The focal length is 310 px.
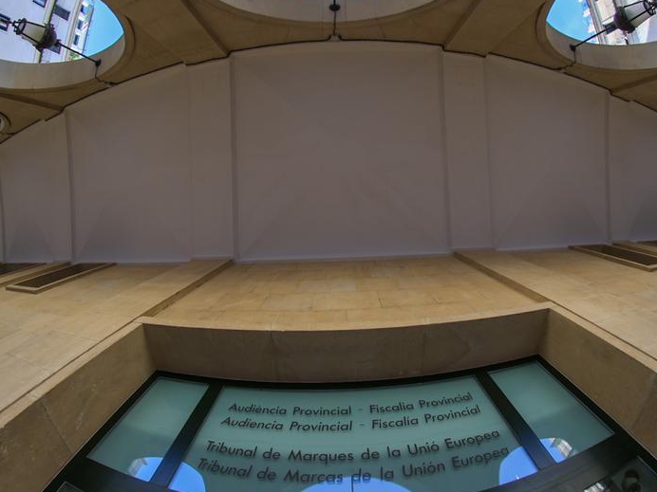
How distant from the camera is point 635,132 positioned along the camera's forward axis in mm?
10069

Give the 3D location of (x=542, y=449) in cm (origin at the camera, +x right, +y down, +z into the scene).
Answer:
(242, 229, 342)

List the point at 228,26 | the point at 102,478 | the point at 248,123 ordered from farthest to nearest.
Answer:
the point at 248,123, the point at 228,26, the point at 102,478

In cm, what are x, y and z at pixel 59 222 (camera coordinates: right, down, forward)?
(-885, -79, 1076)

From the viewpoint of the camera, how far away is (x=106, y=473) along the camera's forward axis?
135 inches

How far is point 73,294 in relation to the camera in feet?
22.2

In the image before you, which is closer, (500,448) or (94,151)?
(500,448)

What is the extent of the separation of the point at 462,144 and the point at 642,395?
7272mm

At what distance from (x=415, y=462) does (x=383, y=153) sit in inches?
300

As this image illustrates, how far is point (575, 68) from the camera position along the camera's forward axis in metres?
8.79

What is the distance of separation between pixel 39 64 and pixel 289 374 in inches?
435

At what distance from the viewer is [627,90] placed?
9.36 metres

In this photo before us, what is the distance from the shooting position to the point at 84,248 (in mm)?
10385

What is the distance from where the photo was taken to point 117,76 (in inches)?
354

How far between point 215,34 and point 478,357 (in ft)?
30.0

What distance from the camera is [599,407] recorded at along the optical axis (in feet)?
12.3

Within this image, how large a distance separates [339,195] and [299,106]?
273 cm

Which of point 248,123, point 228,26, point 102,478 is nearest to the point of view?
point 102,478

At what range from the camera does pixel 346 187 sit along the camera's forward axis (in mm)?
9167

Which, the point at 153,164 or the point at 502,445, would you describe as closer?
the point at 502,445

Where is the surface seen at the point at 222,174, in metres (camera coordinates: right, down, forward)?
(-2.97, -2.03, 9.06)

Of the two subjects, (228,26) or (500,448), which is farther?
(228,26)

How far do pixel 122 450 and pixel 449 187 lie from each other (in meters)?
8.94
